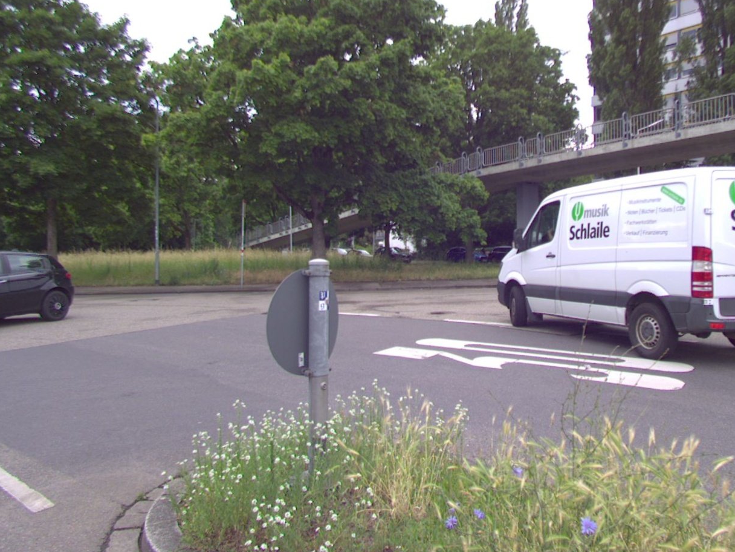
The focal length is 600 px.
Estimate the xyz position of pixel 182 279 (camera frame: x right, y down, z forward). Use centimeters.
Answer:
(-759, 11, 2621)

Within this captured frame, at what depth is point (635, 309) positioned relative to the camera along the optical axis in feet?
24.7

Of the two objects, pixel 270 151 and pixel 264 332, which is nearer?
pixel 264 332

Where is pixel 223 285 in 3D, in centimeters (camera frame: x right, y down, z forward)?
(-565, 37, 2482)

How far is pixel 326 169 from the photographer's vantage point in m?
23.4

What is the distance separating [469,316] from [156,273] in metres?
16.4

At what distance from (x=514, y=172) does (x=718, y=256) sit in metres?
22.1

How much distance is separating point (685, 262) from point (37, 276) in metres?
11.9

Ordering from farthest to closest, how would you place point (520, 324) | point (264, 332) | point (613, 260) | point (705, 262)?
point (264, 332) > point (520, 324) > point (613, 260) > point (705, 262)

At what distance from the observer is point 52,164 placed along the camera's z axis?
22.9 meters

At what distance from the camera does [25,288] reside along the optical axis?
492 inches

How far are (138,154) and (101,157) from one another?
1338mm

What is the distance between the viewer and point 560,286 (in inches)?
352

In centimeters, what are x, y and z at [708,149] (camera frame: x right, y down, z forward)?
(1273, -459, 2113)

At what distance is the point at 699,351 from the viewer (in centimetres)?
670

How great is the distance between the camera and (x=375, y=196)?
23629 mm

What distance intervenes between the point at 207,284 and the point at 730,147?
20.5m

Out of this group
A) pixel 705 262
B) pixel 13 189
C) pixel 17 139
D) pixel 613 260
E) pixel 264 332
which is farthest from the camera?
pixel 13 189

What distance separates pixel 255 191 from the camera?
2594cm

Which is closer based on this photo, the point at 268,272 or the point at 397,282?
the point at 397,282

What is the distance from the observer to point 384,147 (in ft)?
71.2

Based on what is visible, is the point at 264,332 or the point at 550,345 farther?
the point at 264,332

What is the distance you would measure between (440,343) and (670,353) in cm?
320
